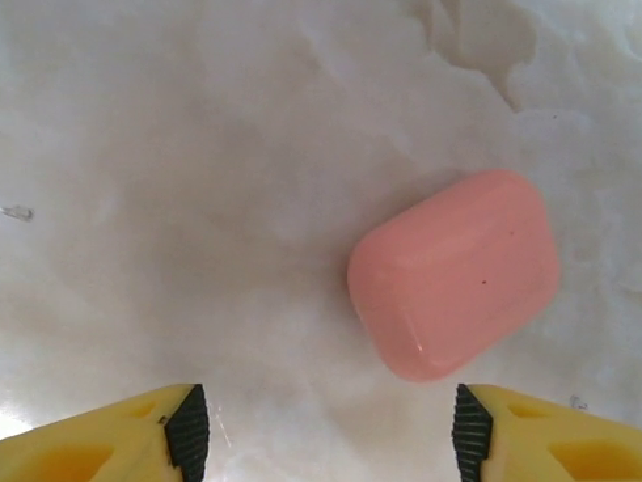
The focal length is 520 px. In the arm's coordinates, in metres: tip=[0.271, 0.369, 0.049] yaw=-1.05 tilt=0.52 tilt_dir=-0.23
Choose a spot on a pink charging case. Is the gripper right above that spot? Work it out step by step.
Pink charging case: at (453, 273)
Spot straight below the gripper: (272, 340)
Error right in the picture: about 0.043 m
Error up in the picture: about 0.017 m
Picture right, in the arm's axes = (cos(yaw), sin(yaw)) = (cos(-1.05), sin(-1.05)) = (0.498, -0.867)
Picture up, in the arm's axes = (-sin(yaw), cos(yaw)) = (0.867, 0.498)
Move = error right * picture right + error up * picture up = 0.043 * (0.498, -0.867) + 0.017 * (0.867, 0.498) = (0.036, -0.029) m
Target = tip + move = (0.271, 0.369) + (0.036, -0.029) = (0.307, 0.340) m
Length of the move = sqrt(0.036^2 + (-0.029)^2) = 0.046 m
Lined up (within 0.02 m)? 0.046 >= 0.02, so no
